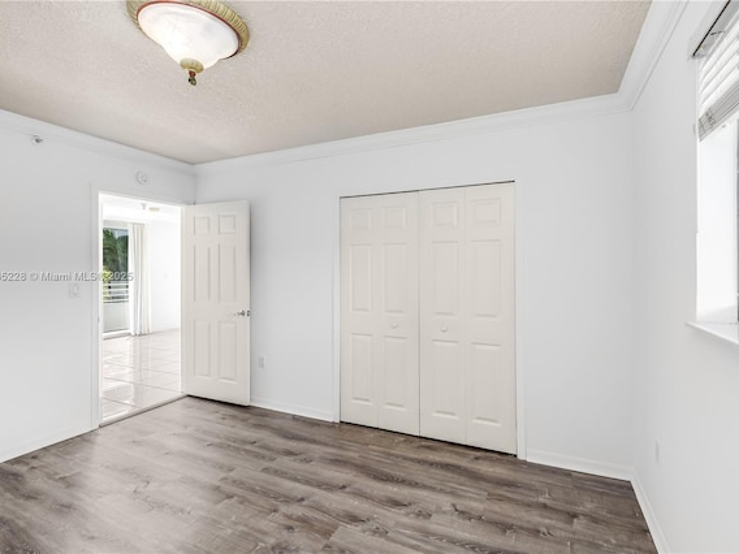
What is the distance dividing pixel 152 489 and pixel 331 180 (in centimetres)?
274

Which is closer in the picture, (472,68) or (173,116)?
(472,68)

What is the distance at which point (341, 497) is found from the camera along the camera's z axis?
243 cm

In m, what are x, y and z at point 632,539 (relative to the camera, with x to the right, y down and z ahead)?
(1.35, 1.34, 1.97)

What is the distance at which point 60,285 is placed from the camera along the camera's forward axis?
3.35 metres

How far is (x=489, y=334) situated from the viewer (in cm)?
302

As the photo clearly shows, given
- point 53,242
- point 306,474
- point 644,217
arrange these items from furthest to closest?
1. point 53,242
2. point 306,474
3. point 644,217

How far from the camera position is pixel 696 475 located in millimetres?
1432

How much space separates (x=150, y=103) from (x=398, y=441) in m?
3.16

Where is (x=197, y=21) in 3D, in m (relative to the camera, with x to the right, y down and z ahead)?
(-0.75, -1.11, 1.74)

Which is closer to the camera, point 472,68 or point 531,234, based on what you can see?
point 472,68

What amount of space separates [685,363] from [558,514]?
3.91 ft

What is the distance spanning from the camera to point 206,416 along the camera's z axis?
3830 millimetres

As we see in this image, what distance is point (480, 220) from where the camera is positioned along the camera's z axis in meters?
3.05

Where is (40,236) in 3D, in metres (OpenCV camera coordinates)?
(-2.61, -0.33, 3.22)

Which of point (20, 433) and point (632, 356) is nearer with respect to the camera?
point (632, 356)

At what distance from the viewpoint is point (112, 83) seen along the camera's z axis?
8.26 ft

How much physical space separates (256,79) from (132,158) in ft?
7.10

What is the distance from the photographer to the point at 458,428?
10.3 ft

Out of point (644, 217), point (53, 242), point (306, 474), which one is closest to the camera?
point (644, 217)

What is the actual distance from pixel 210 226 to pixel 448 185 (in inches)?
103

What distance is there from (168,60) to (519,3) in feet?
6.09

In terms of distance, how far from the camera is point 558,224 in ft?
9.08
